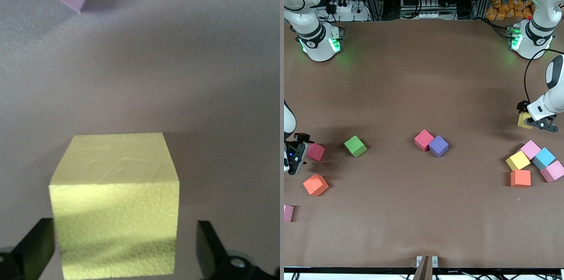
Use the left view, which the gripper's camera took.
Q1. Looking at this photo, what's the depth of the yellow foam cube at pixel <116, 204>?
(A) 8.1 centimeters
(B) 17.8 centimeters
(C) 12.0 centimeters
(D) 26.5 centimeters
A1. C

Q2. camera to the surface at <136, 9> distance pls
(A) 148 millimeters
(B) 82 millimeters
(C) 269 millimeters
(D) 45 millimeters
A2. A

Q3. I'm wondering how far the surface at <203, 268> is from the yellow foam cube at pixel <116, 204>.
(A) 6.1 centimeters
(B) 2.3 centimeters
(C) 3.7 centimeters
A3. A

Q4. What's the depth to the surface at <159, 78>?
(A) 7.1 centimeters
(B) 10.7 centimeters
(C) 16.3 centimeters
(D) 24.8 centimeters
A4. C

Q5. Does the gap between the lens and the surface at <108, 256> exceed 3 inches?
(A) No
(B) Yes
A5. B

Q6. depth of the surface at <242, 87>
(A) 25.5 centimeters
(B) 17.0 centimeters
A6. B

